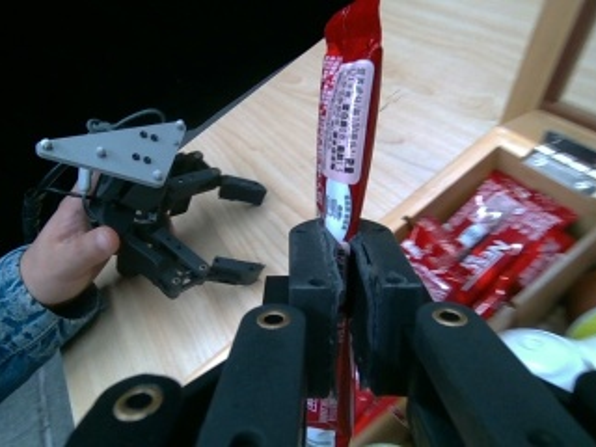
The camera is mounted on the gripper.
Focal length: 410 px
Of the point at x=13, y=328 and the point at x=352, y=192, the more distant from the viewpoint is the point at x=13, y=328.
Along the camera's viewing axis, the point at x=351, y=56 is 9.1 cm out.
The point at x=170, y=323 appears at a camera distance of 33.5 cm.
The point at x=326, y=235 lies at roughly 10.4 cm from the camera.
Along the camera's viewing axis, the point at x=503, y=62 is 35.6 cm out.
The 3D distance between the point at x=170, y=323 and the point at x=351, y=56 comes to 29.6 cm.
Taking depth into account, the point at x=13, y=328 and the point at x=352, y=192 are 31.7 cm apart.
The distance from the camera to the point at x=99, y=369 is 33.6 cm.
